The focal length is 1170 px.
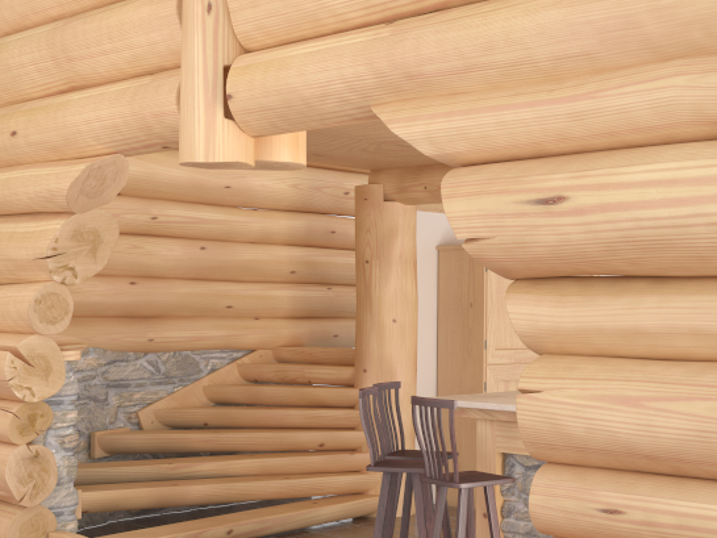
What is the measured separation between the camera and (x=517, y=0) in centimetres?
497

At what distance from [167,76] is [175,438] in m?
3.97

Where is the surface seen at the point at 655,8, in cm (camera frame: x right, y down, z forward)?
(113, -99, 440)

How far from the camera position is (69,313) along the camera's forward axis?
815 cm

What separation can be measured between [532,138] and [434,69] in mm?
630

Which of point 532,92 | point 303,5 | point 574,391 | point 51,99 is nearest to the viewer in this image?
point 574,391

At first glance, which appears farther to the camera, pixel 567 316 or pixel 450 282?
pixel 450 282

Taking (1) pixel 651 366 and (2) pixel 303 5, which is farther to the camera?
(2) pixel 303 5

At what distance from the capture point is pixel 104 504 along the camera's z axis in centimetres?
866

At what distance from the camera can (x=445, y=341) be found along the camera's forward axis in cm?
1076

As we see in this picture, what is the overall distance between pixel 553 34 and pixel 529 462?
3034 millimetres

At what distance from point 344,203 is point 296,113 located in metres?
5.63

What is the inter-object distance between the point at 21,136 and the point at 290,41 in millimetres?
2535

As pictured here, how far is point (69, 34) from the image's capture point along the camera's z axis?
7500mm

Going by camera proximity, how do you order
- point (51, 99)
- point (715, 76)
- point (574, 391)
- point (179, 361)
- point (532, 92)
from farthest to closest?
point (179, 361) > point (51, 99) > point (532, 92) > point (574, 391) > point (715, 76)

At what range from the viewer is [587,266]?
15.2 feet

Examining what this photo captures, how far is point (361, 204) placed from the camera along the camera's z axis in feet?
33.9

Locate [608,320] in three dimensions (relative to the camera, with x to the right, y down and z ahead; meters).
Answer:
(1.00, 0.20, 4.60)

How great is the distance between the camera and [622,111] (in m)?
4.54

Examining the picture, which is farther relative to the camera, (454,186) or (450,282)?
(450,282)

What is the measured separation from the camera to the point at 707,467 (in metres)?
4.21

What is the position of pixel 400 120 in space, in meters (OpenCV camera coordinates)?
(0.20, -0.69, 5.44)

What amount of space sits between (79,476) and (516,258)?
540 centimetres
